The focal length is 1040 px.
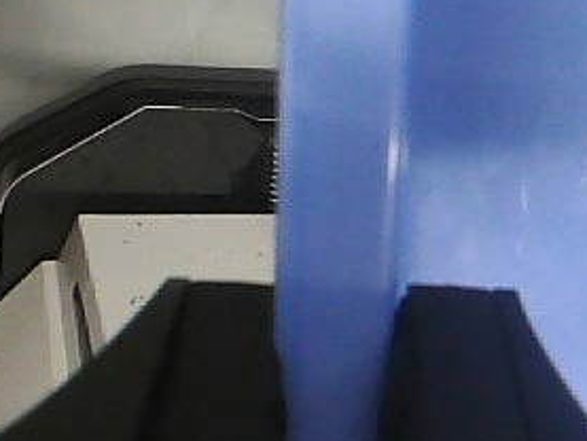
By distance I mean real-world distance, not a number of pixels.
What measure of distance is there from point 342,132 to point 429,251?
4.7 centimetres

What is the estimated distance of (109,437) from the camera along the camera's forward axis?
81mm

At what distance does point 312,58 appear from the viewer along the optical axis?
0.101 m

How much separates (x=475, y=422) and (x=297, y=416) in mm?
24

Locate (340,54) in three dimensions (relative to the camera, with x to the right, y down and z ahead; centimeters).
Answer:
(0.5, -1.6, 10.0)

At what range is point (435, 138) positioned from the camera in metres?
0.141

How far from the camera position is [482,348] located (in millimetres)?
95

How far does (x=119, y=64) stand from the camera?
977 mm

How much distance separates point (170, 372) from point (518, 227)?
0.064 meters

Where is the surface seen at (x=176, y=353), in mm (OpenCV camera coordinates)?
(-11, 12, 99)

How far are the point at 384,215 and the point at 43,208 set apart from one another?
2.436ft

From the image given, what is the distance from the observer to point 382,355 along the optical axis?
106 millimetres

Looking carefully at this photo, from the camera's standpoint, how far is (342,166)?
10.2 centimetres

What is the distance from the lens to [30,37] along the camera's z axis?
3.185 ft

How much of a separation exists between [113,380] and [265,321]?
2.0cm

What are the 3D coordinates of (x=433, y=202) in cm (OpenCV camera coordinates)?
(1.9, -0.2, 14.4)

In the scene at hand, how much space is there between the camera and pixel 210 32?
100.1 cm

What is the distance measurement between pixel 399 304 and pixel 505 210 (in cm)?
4.1
